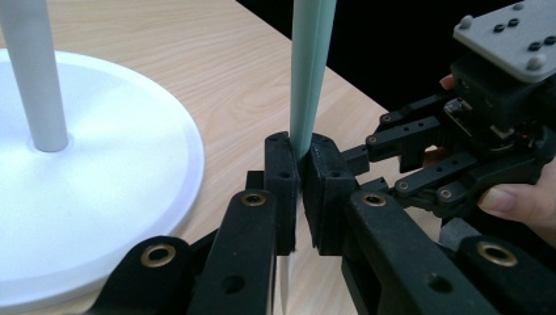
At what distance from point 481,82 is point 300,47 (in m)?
0.135

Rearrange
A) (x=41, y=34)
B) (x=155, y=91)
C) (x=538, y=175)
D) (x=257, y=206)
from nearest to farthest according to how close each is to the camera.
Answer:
(x=257, y=206) < (x=41, y=34) < (x=538, y=175) < (x=155, y=91)

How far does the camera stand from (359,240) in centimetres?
6.9

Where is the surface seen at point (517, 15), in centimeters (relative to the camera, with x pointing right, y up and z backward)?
(12.9, 7.7, -15.2)

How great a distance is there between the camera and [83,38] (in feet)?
0.948

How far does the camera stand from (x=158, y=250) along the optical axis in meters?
0.062

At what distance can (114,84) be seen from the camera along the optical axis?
0.821ft

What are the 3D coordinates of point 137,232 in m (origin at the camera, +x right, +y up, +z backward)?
(-0.089, -0.047, -0.179)

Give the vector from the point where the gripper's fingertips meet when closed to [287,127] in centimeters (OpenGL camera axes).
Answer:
(0.1, 3.6, -21.3)

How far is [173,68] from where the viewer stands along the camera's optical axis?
1.030 ft

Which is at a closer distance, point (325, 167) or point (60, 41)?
point (325, 167)

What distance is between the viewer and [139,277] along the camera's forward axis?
0.054 meters

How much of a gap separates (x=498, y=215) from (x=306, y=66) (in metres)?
0.170

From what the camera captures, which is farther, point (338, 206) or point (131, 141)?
point (131, 141)

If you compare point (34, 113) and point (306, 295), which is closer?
point (34, 113)

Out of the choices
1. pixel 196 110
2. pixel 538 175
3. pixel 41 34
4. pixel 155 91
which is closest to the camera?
pixel 41 34

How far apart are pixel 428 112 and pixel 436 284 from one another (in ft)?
0.581

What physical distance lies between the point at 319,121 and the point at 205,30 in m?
0.204

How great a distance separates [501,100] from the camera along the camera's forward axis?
5.75 inches

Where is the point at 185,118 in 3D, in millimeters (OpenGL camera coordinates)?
(-83, 35, -256)

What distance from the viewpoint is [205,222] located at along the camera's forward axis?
21.3cm

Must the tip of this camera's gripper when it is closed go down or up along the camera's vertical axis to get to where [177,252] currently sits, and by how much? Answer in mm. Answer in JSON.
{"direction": "down", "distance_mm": 18}

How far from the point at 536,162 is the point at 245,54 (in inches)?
13.26

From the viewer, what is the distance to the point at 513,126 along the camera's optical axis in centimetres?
15.6

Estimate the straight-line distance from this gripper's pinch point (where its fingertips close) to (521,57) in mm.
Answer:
124

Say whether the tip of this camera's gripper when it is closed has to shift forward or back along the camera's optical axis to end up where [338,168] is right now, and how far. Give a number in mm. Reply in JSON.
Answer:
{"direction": "back", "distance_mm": 25}

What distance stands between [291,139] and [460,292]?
63 mm
